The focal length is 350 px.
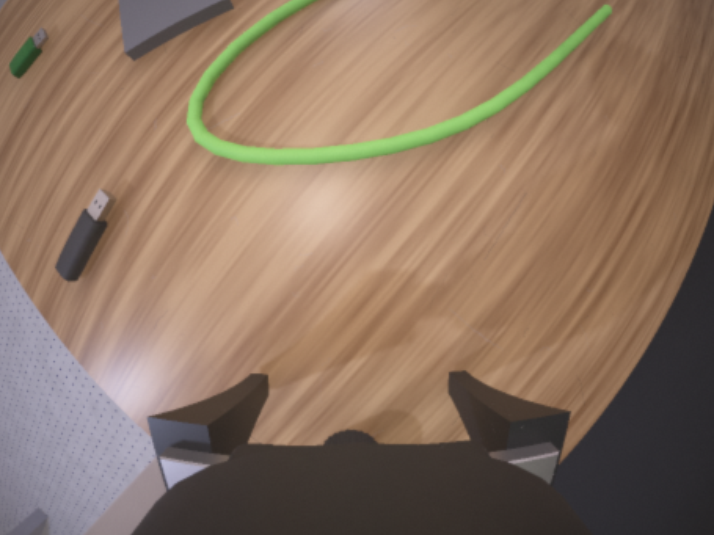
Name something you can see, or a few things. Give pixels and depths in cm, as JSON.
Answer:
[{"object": "plug", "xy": [85, 237], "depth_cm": 12.0}, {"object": "tile", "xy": [165, 14], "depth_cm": 11.7}]

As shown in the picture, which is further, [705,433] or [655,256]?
[705,433]

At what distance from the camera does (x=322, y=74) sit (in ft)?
0.425

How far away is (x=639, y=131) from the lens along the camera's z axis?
13.3 centimetres

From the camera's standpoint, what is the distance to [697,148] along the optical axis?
133mm

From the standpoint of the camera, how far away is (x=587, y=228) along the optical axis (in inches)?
5.28

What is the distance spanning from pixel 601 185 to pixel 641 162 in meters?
0.035

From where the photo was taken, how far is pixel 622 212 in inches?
5.28

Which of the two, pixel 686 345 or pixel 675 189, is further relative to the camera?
pixel 686 345

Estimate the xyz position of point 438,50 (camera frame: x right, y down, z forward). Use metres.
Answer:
(0.036, -0.094, 0.130)

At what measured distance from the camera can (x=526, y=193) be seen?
0.437ft

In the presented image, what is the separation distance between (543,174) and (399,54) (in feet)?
0.263

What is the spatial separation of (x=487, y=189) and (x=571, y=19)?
11.8cm

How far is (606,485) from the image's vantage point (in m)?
0.250

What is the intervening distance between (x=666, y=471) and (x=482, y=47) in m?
0.380

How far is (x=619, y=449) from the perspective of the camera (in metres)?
0.270

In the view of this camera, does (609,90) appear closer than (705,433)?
Yes

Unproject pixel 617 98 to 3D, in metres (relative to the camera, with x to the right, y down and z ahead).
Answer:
(0.135, -0.088, 0.132)
